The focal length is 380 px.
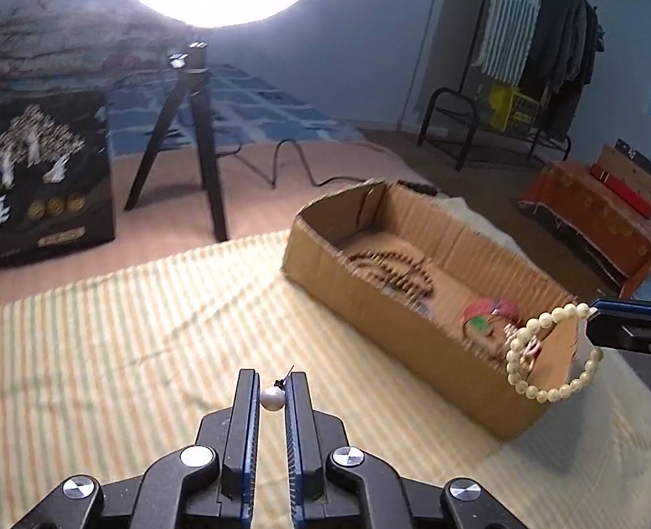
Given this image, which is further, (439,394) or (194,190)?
(194,190)

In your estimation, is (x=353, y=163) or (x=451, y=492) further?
(x=353, y=163)

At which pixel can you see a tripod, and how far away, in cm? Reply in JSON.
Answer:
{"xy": [205, 143], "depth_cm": 34.8}

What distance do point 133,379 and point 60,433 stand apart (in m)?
0.065

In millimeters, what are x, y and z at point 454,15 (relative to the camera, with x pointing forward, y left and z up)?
(1871, -846, 1513)

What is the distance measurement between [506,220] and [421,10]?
126.9 centimetres

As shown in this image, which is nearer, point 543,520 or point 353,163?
point 543,520

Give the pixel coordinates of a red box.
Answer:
[626, 192]

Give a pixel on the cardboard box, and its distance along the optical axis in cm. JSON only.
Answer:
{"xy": [366, 291], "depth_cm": 27.9}

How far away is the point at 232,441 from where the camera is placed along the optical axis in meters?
0.082

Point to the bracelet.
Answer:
[553, 353]

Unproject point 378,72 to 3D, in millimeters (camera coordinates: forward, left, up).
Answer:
(1913, -324, 1058)

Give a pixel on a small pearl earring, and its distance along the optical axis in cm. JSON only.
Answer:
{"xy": [271, 398], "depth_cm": 11.8}

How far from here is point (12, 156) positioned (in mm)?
245

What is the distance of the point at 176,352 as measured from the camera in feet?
0.828

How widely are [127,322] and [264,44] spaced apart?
1.638 meters

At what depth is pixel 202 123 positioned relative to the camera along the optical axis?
340 mm

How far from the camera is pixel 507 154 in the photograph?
249.1cm

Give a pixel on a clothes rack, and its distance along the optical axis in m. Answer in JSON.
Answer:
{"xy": [533, 50], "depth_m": 1.797}

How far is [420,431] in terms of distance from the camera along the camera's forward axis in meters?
0.250

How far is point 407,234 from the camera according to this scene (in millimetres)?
434

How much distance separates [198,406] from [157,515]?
0.183 meters

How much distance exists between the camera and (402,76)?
2001mm
